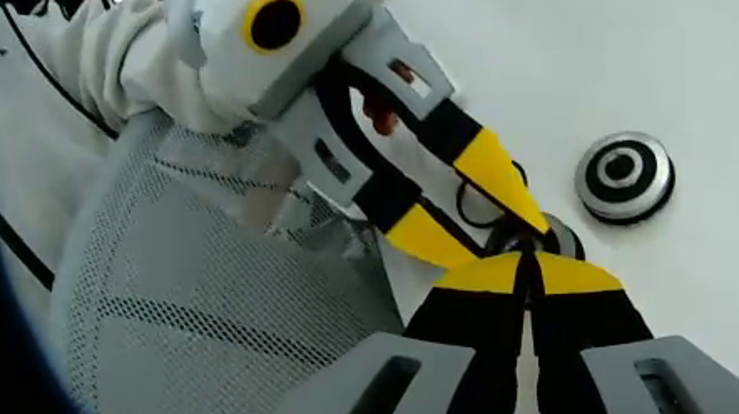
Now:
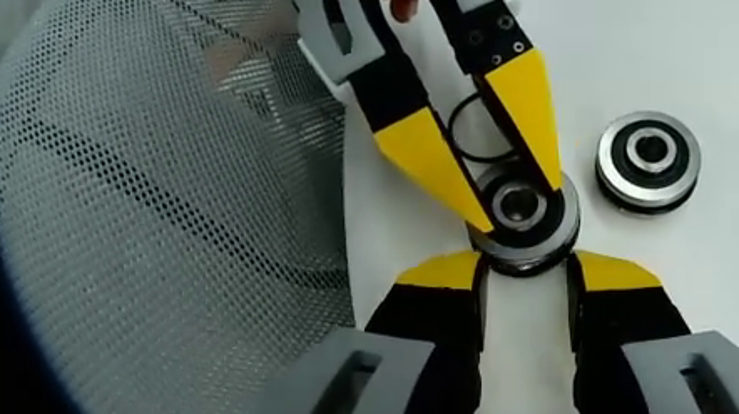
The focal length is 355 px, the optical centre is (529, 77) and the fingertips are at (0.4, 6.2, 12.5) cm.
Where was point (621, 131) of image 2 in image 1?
[590, 161]
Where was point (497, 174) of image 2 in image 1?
[497, 234]
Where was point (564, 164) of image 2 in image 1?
[548, 207]
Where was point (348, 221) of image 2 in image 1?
[402, 311]
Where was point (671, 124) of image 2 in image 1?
[632, 138]
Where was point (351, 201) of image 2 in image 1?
[400, 293]
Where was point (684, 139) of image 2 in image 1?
[648, 147]
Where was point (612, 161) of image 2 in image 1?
[590, 189]
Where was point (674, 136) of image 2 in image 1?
[638, 148]
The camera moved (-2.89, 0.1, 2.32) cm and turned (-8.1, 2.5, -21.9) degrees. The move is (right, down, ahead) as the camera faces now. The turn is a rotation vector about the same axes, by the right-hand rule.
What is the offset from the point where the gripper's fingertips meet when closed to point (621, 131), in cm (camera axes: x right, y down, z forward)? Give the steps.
Same point in image 1: (590, 161)
Lens distortion: small
Corrected for the turn = (590, 161) rotated by (8.1, -2.5, 21.9) degrees = (548, 123)
Shift in x = 548 − 621 = -73 px
Pixels from centre = 548 − 529 = 19 px
Depth = (focal length × move right − pixels from centre × move ahead) / shift = (355 × (-2.89) − 19 × 2.32) / (-73) = (-1025.95 − 44.08) / (-73) = -1070.03 / (-73) = 14.7 cm
Right of the camera = (x − centre x) × depth / focal length = (621 − 529) × 14.7 / 355 = 3.8 cm
Down from the camera = (y − centre y) × depth / focal length = (131 − 77) × 14.7 / 355 = 2.2 cm
From the fingertips = (right, down, depth) − fingertips = (3.8, 2.2, 14.7) − (0.4, 6.2, 12.5) = (3.4, -4.0, 2.2) cm
Between the fingers? no
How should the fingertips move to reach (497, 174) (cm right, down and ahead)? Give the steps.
Same point in image 1: (497, 234)
Lens distortion: too large to triangulate
Estimated depth ≈ 13.1 cm
Right of the camera = (x − centre x) × depth / focal length = (497 − 529) × 13.1 / 355 = -1.2 cm
Down from the camera = (y − centre y) × depth / focal length = (174 − 77) × 13.1 / 355 = 3.6 cm
From the fingertips = (right, down, depth) − fingertips = (-1.2, 3.6, 13.1) − (0.4, 6.2, 12.5) = (-1.6, -2.6, 0.6) cm
Between the fingers? no
